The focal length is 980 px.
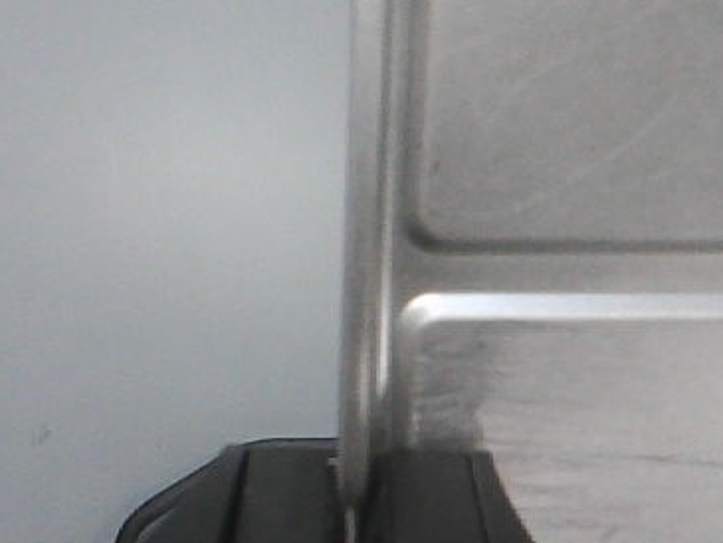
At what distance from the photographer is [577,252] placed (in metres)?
0.134

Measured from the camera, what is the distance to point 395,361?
5.20 inches

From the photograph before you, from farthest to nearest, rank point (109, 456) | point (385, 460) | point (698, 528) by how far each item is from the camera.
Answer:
point (109, 456)
point (698, 528)
point (385, 460)

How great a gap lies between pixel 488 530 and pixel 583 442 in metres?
0.045

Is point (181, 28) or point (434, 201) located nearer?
point (434, 201)

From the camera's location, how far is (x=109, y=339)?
0.928 metres

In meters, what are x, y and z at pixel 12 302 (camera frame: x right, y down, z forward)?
(-0.329, 0.029, 0.917)

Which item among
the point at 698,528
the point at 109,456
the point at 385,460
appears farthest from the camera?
the point at 109,456

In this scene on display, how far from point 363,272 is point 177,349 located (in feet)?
2.753

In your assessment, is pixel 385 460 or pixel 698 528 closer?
pixel 385 460

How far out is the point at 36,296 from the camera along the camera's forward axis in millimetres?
921

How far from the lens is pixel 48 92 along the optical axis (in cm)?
104.3

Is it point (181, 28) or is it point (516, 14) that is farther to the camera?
point (181, 28)

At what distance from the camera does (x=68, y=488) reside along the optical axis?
91.5 cm

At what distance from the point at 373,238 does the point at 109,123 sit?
0.957 metres

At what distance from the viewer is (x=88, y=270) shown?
92.5 cm

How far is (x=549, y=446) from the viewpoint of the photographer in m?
0.140

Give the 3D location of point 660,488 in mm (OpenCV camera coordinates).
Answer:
(44, 32, 145)

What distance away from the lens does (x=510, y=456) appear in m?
0.139

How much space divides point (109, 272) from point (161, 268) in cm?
4.9

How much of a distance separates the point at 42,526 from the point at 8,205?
0.303m

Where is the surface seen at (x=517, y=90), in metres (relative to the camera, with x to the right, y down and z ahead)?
(0.020, -0.023, 0.127)
